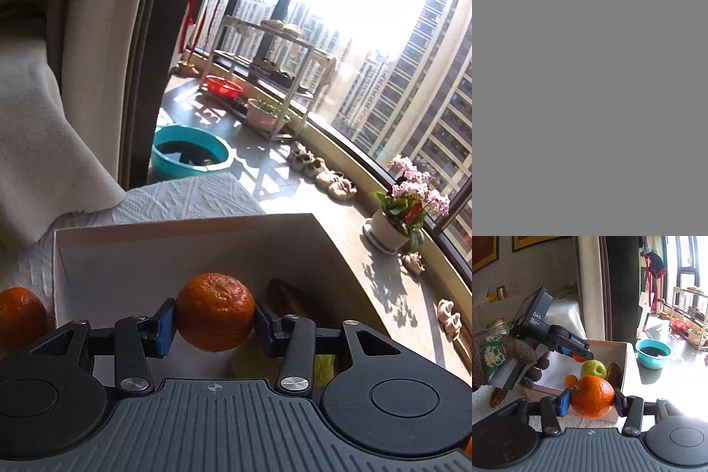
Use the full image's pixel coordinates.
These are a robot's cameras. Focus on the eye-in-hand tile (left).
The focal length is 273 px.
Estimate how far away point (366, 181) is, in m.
1.55
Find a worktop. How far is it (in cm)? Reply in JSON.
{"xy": [177, 196], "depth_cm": 28.2}
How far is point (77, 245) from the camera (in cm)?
14.4
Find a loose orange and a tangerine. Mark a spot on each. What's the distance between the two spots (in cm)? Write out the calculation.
Loose orange: pixel (16, 318), depth: about 12.8 cm
Tangerine: pixel (215, 312), depth: about 11.7 cm
Difference in the image plane: about 12.1 cm
Depth difference = 12.8 - 11.7 = 1.1 cm
Straight-line distance = sqrt(difference in the image plane^2 + depth difference^2) = sqrt(12.1^2 + 1.1^2) = 12.1 cm
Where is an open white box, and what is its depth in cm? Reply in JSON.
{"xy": [177, 233], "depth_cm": 17.3}
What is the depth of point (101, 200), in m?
0.22
